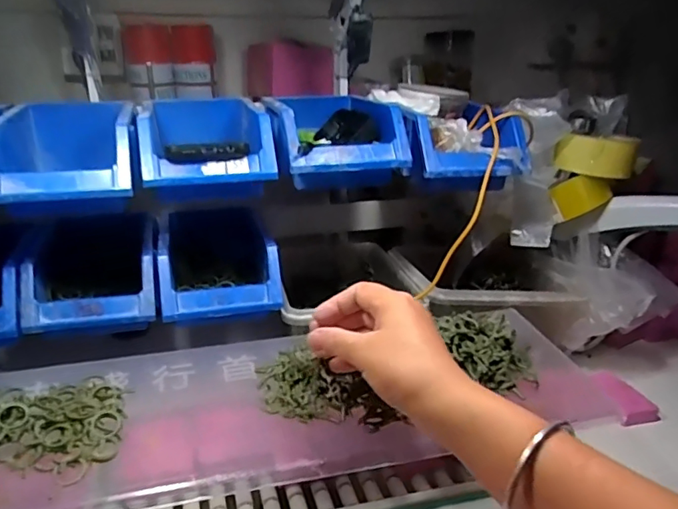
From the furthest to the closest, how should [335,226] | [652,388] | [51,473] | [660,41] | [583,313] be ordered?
1. [660,41]
2. [652,388]
3. [335,226]
4. [583,313]
5. [51,473]

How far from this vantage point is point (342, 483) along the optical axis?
1.576 feet

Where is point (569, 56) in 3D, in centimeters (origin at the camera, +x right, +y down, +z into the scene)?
(41.1, -35.4, 95.7)

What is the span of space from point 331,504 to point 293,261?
1.075ft

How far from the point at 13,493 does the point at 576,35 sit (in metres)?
1.027

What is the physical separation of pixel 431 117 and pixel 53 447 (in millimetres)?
473

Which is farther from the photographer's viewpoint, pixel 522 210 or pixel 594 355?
pixel 594 355

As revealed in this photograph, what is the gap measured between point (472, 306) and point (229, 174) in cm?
29.5

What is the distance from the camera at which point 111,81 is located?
2.443 ft

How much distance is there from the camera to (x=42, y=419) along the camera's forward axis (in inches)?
14.79

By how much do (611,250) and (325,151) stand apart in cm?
40.0

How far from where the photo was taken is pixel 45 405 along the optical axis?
387mm

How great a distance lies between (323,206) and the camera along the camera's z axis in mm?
683

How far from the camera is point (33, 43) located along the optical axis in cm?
72.4

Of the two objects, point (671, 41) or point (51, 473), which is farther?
point (671, 41)

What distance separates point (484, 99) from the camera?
958mm

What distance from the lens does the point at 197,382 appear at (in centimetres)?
45.1

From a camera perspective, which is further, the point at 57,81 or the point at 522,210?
the point at 57,81

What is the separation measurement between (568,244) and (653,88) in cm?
75.2

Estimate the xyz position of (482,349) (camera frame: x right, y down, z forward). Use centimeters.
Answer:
(12.3, 8.2, 45.9)

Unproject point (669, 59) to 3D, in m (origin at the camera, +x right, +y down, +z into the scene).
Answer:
(0.699, -0.413, 1.151)

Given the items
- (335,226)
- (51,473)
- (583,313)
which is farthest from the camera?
(335,226)

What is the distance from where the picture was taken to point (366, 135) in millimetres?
546
